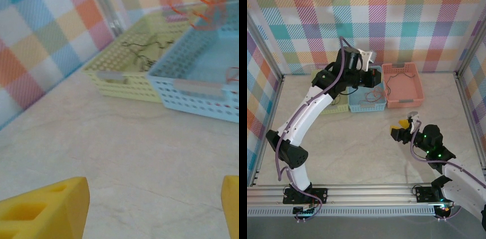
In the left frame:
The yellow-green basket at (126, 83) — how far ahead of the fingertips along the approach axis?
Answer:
Approx. 36.1 centimetres.
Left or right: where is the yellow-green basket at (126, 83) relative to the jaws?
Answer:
Hmm, left.
